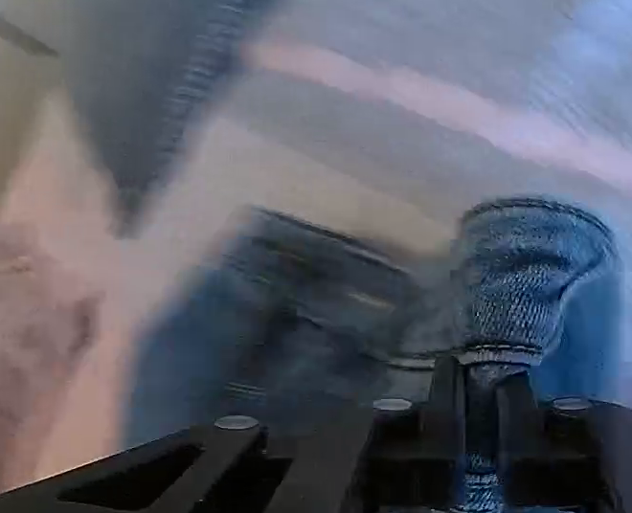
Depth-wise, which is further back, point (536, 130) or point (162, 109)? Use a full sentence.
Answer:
In terms of distance to the camera, between point (536, 130) and point (162, 109) the larger belongs to point (162, 109).
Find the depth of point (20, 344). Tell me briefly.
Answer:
The distance from the camera to point (20, 344) is 731 mm.
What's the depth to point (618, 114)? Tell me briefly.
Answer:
Along the camera's viewing axis, point (618, 114) is 289 mm out.
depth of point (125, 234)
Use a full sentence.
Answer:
The estimated depth of point (125, 234) from the camera is 678 mm.
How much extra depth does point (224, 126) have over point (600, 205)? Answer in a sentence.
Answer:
The depth of point (224, 126) minus the depth of point (600, 205) comes out to 299 mm.
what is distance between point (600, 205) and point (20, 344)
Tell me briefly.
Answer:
Going straight from point (600, 205) to point (20, 344) covers 642 mm.
